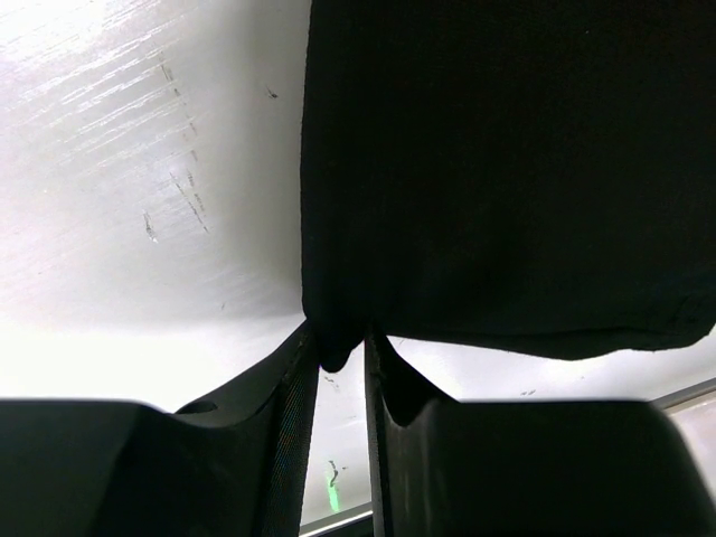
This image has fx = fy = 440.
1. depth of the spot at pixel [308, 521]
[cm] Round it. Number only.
32
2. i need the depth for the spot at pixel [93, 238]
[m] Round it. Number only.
0.12
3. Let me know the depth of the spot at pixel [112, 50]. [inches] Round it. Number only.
3
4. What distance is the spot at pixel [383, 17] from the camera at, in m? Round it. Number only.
0.09
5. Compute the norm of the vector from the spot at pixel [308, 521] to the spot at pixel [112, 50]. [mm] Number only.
320
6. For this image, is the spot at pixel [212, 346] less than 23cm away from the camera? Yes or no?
Yes.
